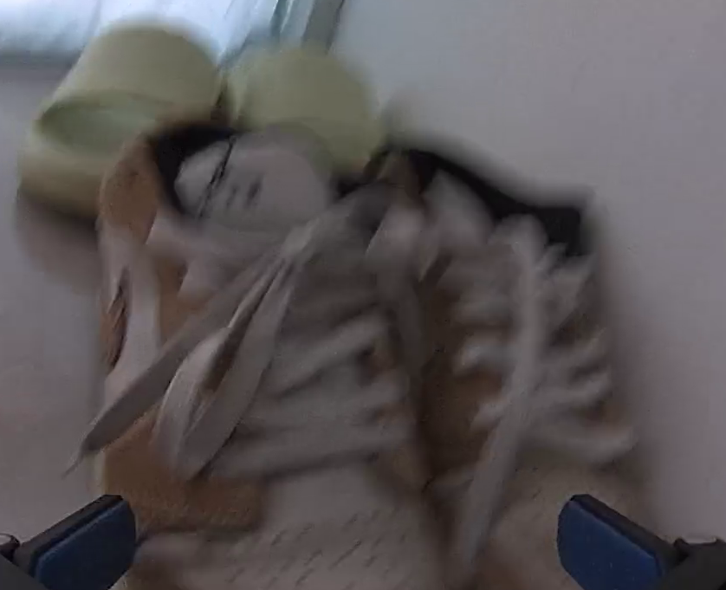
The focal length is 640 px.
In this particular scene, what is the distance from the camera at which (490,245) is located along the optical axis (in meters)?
0.228

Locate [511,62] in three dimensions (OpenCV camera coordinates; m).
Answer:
(0.076, -0.119, 0.312)

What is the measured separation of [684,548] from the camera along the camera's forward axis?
0.270ft

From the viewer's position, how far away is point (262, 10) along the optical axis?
1.646ft

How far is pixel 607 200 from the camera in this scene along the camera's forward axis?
0.252 metres

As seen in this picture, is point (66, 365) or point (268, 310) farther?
point (66, 365)

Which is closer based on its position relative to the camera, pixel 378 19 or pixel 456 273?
pixel 456 273

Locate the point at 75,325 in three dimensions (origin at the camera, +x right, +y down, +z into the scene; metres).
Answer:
(-0.123, 0.011, 0.259)

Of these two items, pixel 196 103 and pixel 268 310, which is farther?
pixel 196 103

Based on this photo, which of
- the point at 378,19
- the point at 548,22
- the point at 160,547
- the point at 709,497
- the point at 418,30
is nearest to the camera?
the point at 160,547

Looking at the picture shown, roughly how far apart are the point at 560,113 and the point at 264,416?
19.6 cm

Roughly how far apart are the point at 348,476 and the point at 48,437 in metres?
0.115

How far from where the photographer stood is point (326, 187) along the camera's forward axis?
0.770 ft

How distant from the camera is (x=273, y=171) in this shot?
0.225 m

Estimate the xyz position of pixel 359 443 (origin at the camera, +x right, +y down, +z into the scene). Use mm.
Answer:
(-1, 41, 177)

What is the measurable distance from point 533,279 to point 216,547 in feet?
0.445

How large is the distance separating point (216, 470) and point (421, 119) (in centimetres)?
28.4

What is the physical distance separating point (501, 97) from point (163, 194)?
189 mm

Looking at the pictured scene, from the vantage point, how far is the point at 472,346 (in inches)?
7.87

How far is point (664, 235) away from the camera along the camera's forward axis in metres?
0.225

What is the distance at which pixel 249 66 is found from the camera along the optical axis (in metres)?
0.393

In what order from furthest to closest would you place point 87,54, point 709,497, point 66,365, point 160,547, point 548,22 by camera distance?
1. point 87,54
2. point 548,22
3. point 66,365
4. point 709,497
5. point 160,547

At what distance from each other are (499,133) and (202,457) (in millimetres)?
231
